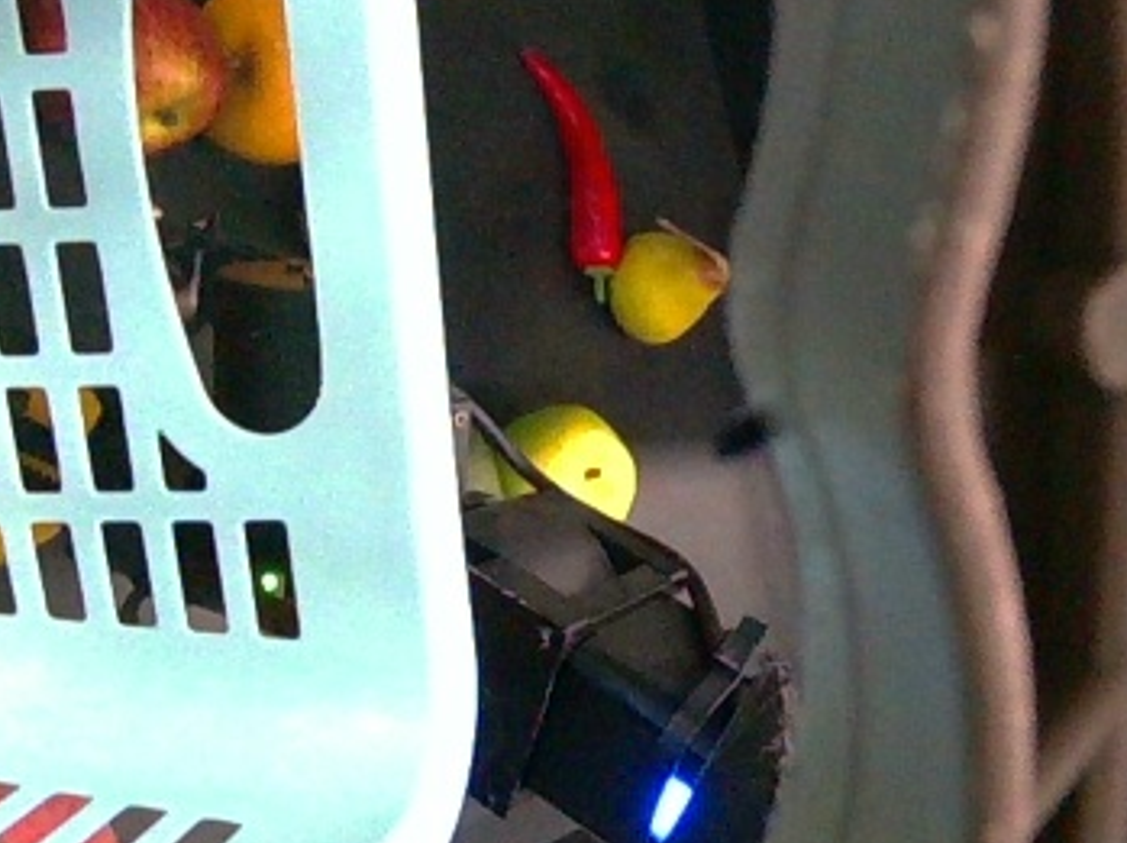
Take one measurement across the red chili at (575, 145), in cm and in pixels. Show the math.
Physical size ≈ 13.2 cm
Edges: (556, 65), (606, 269)
Size in pixels = sqrt((606 - 556)^2 + (269 - 65)^2) = 210 px
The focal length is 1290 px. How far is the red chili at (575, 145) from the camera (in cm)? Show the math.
Depth = focal length * physical size / size in pixels = 1290 * 13.2 / 210 = 81.1 cm
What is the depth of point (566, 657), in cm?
30.9
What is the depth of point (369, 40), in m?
0.217
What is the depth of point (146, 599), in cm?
25.2
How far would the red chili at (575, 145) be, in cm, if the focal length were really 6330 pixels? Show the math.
Depth = focal length * physical size / size in pixels = 6330 * 13.2 / 210 = 397.9 cm
